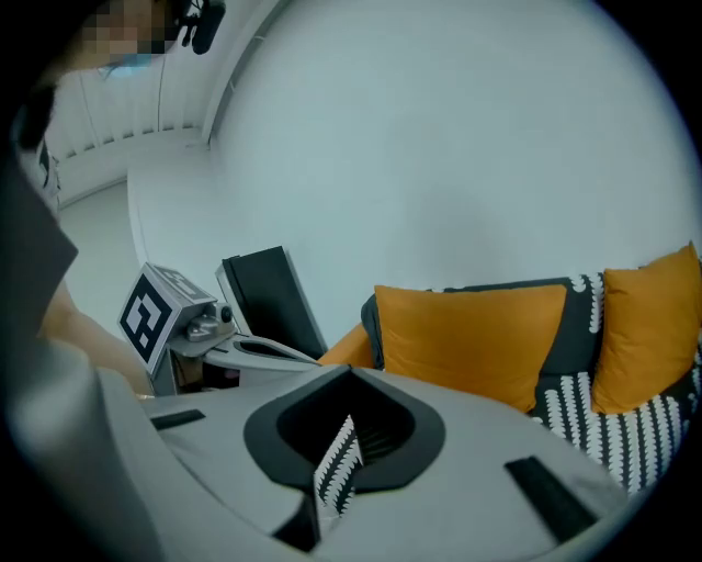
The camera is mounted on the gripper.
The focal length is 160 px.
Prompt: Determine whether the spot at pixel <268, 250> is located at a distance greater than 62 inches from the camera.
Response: no

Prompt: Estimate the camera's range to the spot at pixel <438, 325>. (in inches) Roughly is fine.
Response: 16 inches

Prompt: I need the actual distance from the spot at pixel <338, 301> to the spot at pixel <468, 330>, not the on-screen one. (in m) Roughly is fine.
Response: 0.76 meters

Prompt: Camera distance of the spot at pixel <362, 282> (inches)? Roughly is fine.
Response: 34 inches

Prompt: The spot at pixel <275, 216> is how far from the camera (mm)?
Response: 1083 millimeters

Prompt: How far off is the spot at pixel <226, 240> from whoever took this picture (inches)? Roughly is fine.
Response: 62 inches

